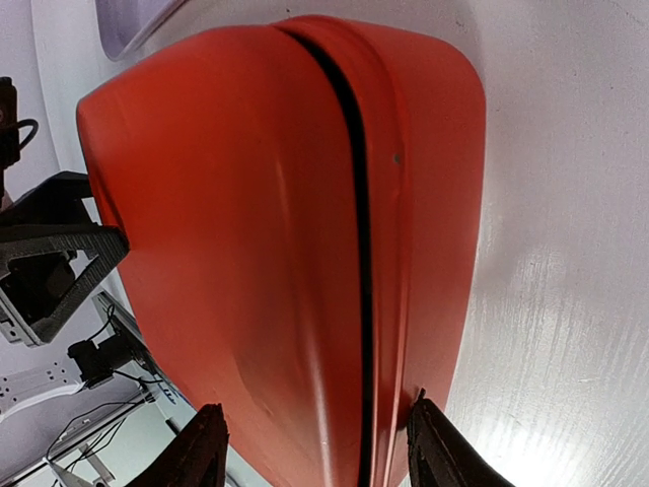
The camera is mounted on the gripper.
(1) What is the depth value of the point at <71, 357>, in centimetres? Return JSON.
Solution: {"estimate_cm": 50.1}
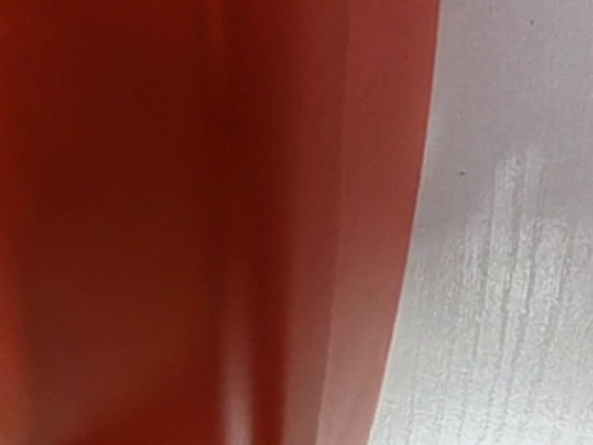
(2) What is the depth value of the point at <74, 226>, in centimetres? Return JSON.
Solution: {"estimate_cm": 6.5}
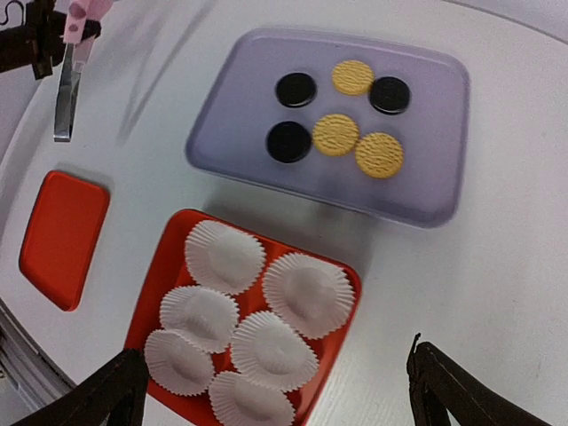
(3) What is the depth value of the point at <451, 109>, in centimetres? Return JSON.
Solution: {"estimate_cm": 28.5}
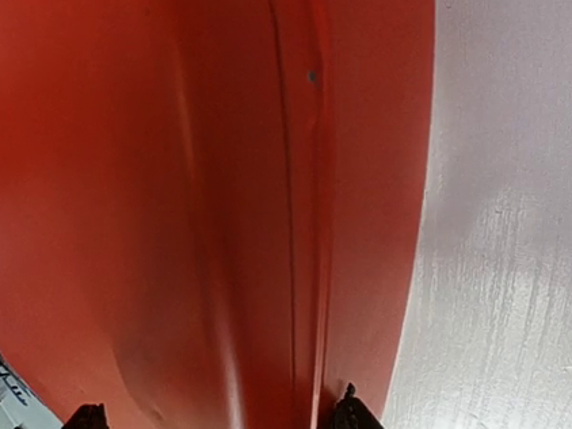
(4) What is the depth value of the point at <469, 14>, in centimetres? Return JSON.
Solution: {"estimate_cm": 8.5}
